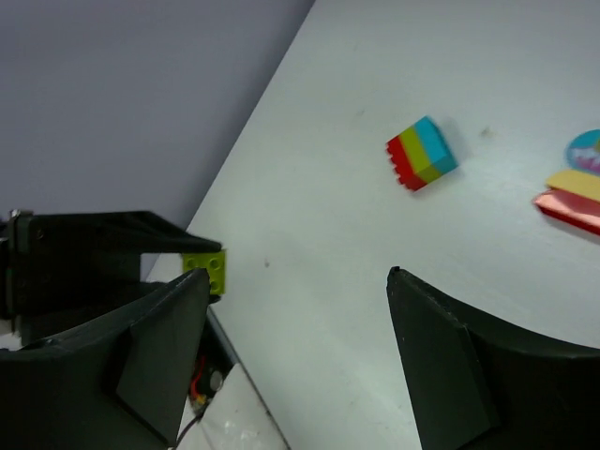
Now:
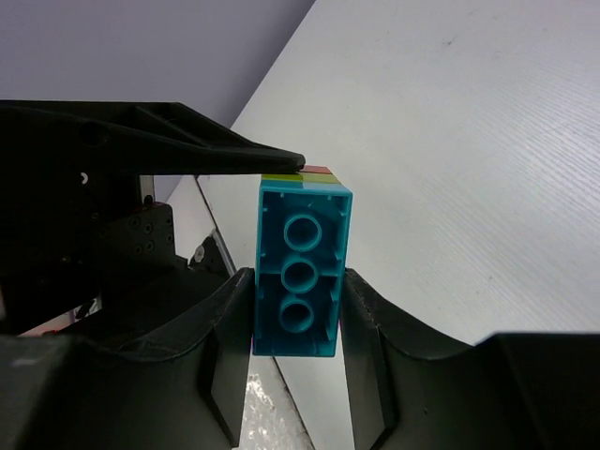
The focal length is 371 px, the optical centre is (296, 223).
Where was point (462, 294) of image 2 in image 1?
hidden
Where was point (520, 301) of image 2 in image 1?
hidden
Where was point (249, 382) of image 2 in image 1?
[236, 416]
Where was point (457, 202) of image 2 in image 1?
[381, 225]
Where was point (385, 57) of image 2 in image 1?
[319, 127]
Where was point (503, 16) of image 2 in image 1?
[395, 90]
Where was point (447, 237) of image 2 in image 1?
[378, 253]
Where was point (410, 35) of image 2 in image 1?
[335, 109]
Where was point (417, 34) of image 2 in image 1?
[340, 108]
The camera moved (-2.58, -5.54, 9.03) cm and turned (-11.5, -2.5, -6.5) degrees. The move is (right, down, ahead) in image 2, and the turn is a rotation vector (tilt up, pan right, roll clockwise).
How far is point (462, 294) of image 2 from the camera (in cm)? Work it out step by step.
In image 1: hidden, so can't triangulate
Estimated depth: about 33.5 cm
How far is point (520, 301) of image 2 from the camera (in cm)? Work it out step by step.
In image 1: hidden, so can't triangulate
Estimated depth: about 30.2 cm
